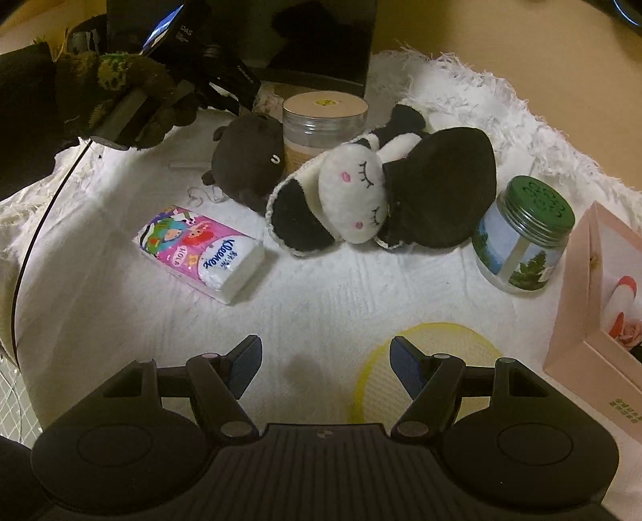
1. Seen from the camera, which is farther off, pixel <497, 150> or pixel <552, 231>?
Probably pixel <497, 150>.
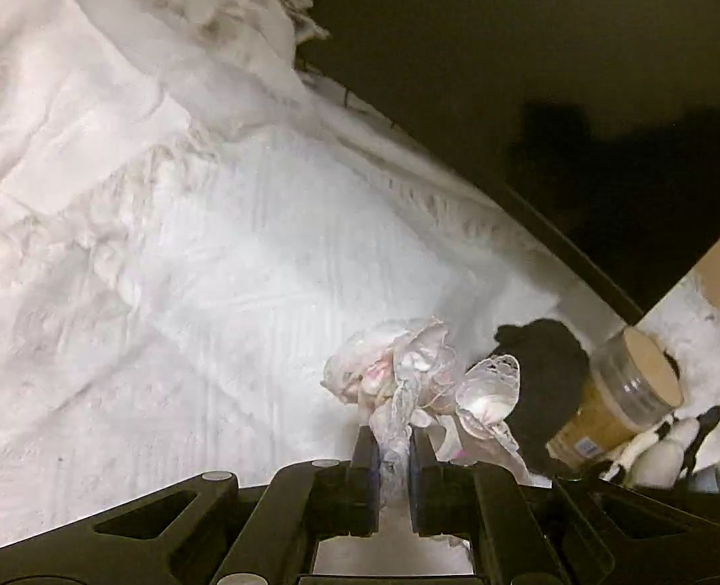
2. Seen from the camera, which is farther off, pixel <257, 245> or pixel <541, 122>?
Probably pixel <541, 122>.
